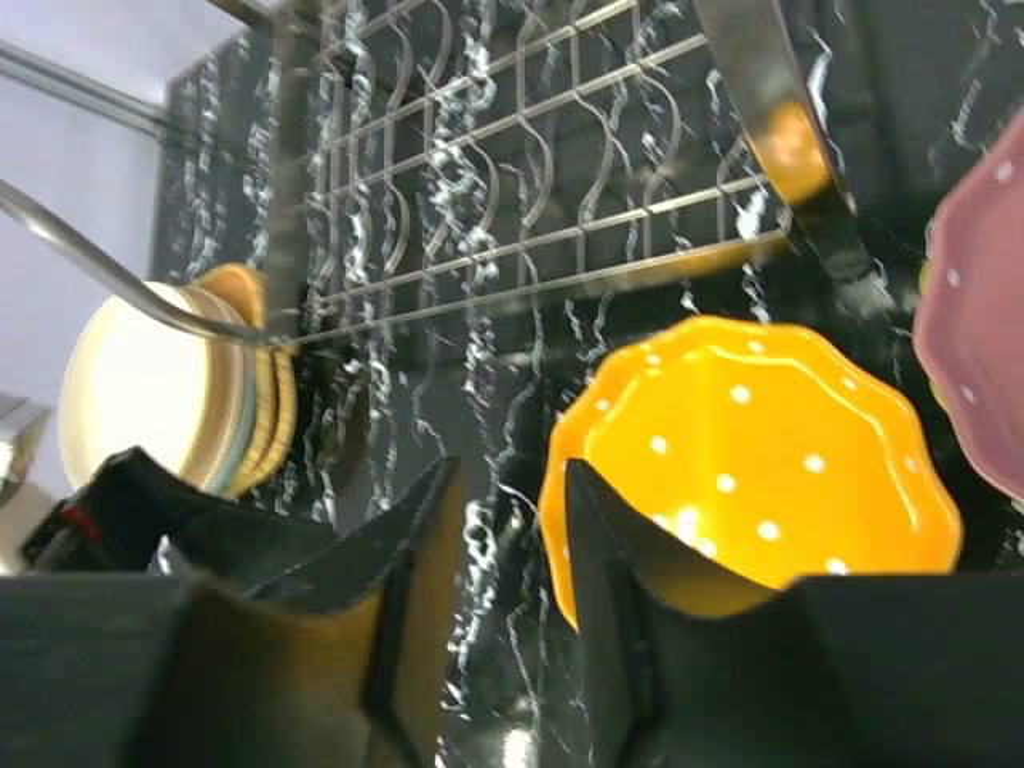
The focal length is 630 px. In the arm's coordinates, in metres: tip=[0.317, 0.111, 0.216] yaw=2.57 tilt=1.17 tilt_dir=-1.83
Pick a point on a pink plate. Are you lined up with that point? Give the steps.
Pink plate: at (968, 327)
Going straight down, the gripper lands at: (756, 491)
Offset right in the picture ≈ 0.093 m
Offset up in the picture ≈ 0.060 m
Picture right, in the arm's axes = (cos(yaw), sin(yaw)) = (cos(2.57), sin(2.57)) = (-0.841, 0.541)
Picture up, in the arm's axes = (-sin(yaw), cos(yaw)) = (-0.541, -0.841)
Move = offset right * picture right + offset up * picture up = 0.093 * (-0.841, 0.541) + 0.060 * (-0.541, -0.841) = (-0.111, 0.000) m
Target = tip + move = (0.317, 0.111) + (-0.111, 0.000) = (0.206, 0.111) m
Length of the move = sqrt((-0.111)^2 + 0.000^2) = 0.111 m
Lined up (within 0.02 m)? 0.111 >= 0.02, so no
